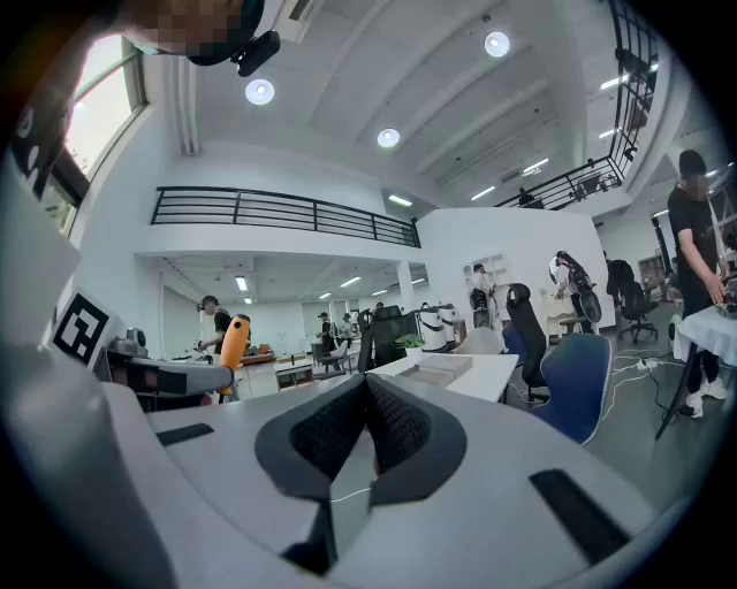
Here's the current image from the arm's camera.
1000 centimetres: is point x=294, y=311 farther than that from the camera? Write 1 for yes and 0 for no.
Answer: 0
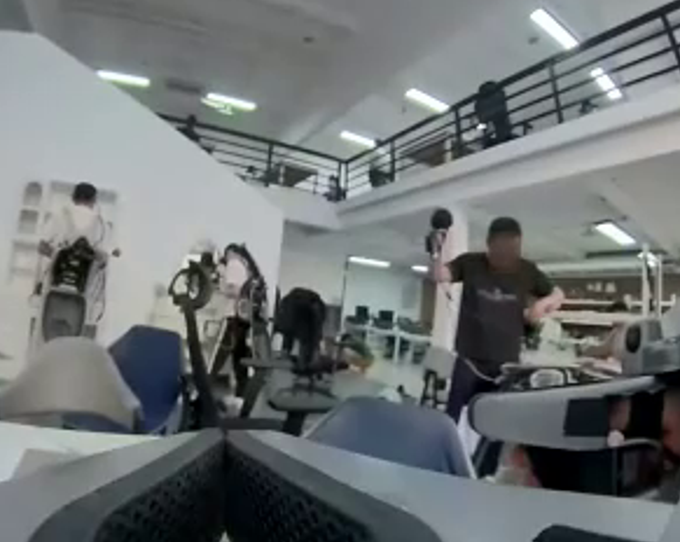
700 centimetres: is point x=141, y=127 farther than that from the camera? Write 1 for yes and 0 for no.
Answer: 0
